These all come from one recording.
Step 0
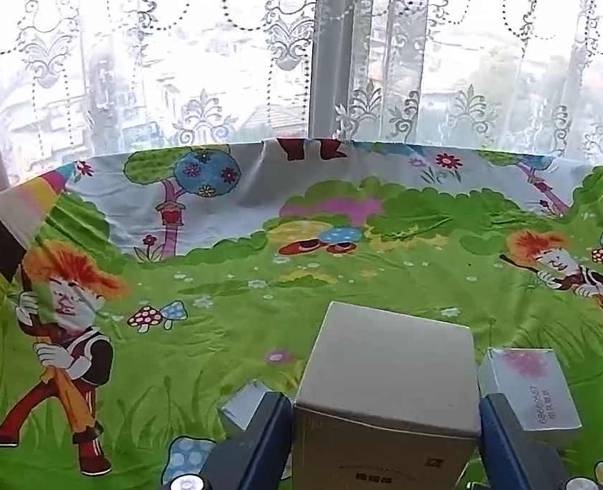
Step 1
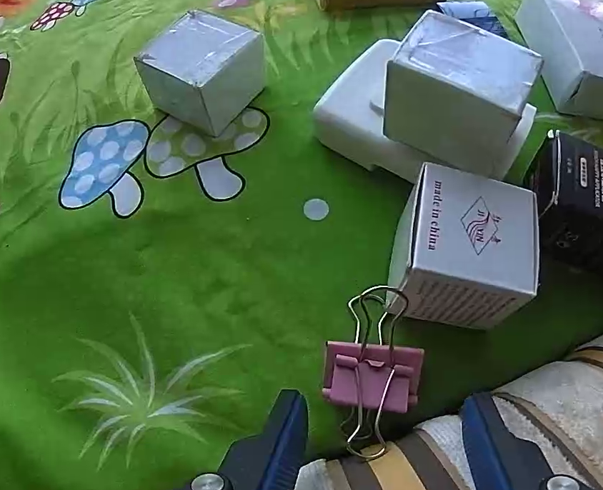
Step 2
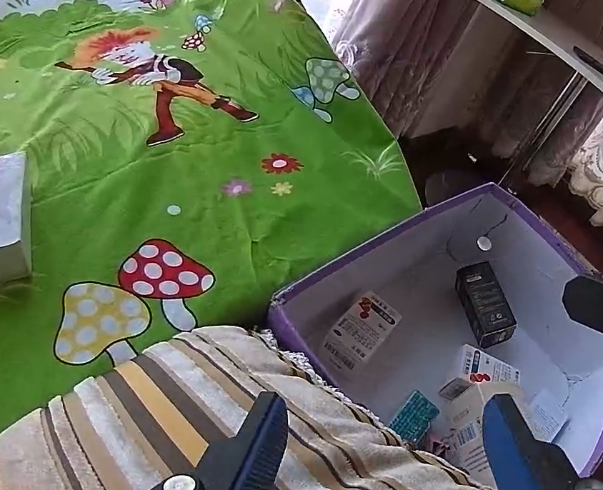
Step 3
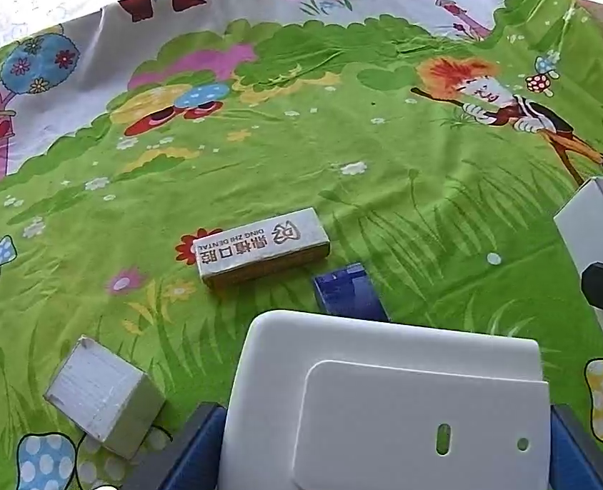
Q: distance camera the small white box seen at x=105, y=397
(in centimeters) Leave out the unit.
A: 18.2
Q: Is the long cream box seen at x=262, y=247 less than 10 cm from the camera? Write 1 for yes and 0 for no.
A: 0
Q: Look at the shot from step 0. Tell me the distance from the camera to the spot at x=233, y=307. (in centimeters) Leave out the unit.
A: 44.5
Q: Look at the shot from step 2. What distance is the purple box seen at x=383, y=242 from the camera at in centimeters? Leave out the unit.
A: 35.1
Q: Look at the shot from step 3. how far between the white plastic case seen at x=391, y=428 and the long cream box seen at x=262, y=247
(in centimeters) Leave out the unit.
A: 17.6
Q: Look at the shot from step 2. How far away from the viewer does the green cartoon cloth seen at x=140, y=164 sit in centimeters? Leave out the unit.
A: 33.9
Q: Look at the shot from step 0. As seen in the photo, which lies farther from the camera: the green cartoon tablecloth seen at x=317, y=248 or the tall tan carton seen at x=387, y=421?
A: green cartoon tablecloth
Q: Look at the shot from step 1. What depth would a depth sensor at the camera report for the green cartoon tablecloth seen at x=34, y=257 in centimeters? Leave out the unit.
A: 17.3
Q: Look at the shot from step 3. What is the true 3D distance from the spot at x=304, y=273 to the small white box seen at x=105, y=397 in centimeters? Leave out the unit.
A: 13.7
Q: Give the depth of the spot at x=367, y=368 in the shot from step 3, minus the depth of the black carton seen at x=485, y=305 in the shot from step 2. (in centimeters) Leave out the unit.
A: -33.3
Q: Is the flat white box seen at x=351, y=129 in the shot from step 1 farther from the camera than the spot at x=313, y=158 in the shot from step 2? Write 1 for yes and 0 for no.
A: 0
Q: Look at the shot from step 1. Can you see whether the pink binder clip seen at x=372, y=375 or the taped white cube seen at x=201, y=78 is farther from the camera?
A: taped white cube
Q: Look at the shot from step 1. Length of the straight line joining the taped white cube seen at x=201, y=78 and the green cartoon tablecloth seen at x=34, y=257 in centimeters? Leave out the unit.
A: 10.6
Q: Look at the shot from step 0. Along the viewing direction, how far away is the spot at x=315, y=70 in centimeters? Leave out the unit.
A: 72.1
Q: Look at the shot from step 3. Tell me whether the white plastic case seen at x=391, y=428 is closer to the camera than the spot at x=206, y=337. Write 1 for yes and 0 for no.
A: 1
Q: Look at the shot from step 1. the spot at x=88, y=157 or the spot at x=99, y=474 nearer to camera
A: spot at x=99, y=474
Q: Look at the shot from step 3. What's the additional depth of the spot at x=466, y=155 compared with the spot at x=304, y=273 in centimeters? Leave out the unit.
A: 7.9
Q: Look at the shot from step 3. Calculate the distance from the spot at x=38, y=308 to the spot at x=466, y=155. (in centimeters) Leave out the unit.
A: 34.6
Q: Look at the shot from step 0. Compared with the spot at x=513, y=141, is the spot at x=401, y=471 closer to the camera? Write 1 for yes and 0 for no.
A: 1
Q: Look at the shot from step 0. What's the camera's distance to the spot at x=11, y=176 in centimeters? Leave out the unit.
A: 62.3
